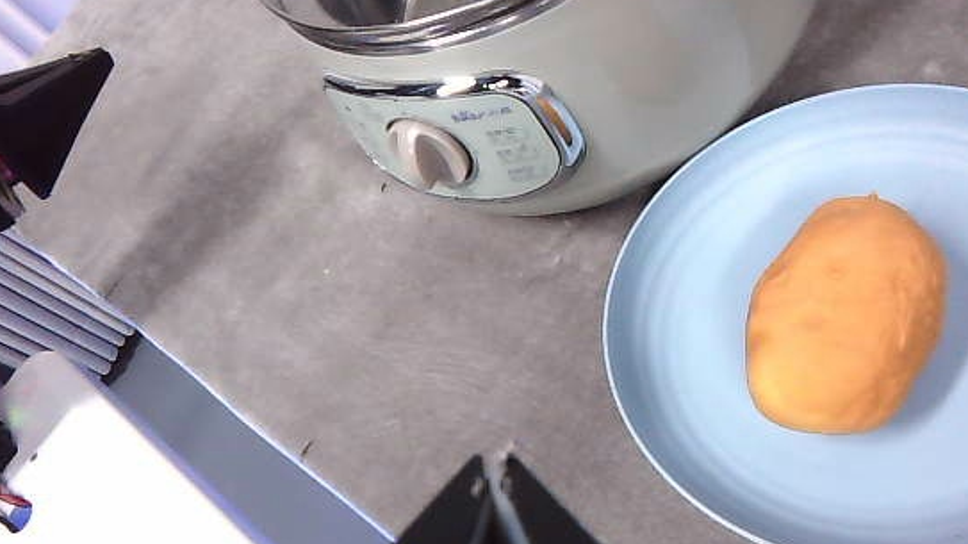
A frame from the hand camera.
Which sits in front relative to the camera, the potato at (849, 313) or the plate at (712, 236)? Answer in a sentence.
The potato is closer.
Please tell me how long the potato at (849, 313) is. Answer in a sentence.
It comes to about 8.8 cm.
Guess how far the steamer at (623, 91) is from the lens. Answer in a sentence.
The steamer at (623, 91) sits about 32.1 cm away.
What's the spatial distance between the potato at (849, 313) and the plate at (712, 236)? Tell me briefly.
Straight line: 10.0 cm.
